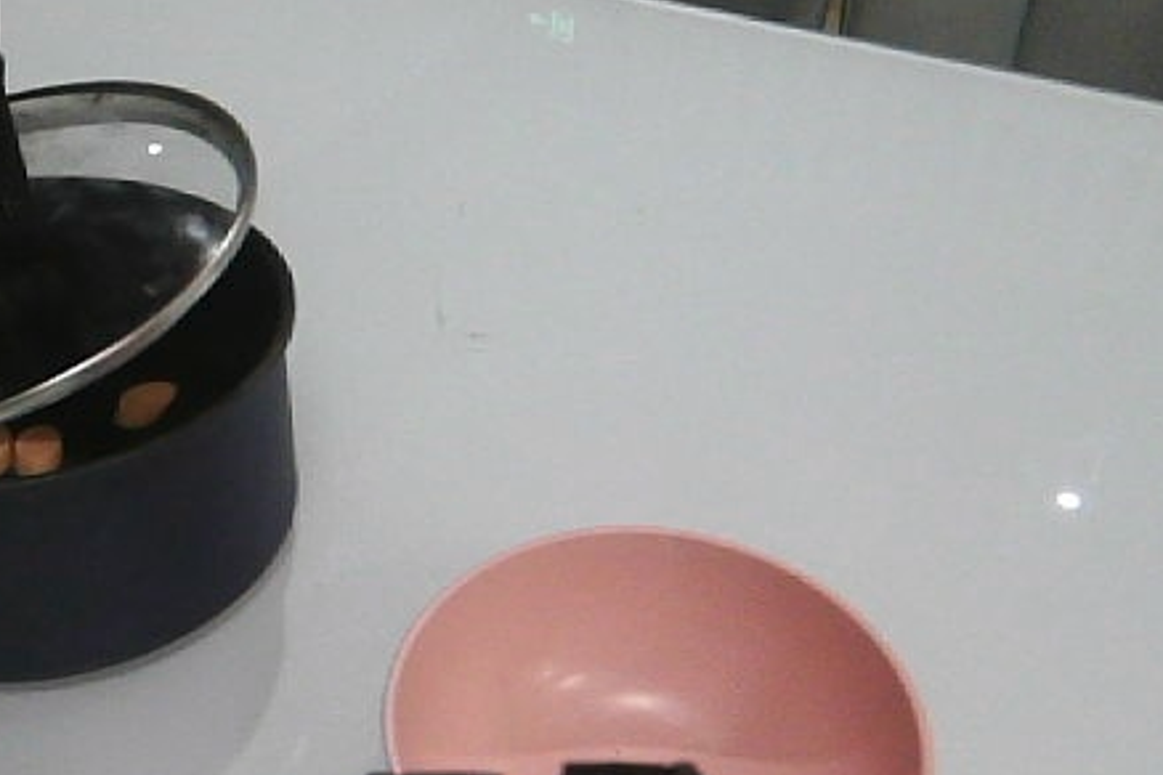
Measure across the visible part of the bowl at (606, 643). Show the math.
True size ~ 13.5 cm
Edge pixels: (401, 645), (928, 767)
Apparent size = sqrt((928 - 401)**2 + (767 - 645)**2) = 541 px
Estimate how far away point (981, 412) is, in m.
0.525
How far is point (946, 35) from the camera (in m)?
0.998
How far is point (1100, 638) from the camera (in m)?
0.433
